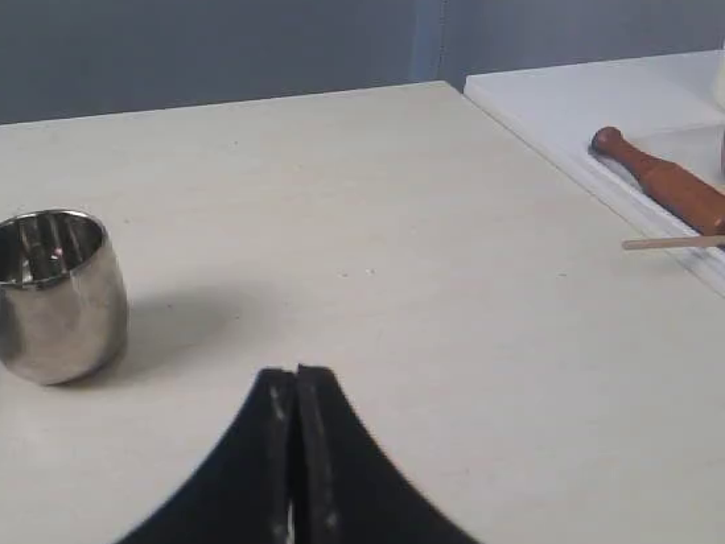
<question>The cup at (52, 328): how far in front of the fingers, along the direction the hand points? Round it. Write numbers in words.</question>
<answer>Nineteen centimetres.</answer>
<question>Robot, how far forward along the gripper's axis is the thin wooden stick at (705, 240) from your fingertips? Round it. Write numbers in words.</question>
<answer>Thirty centimetres.</answer>
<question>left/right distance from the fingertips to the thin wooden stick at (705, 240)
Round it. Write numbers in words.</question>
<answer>Twenty-seven centimetres right.</answer>
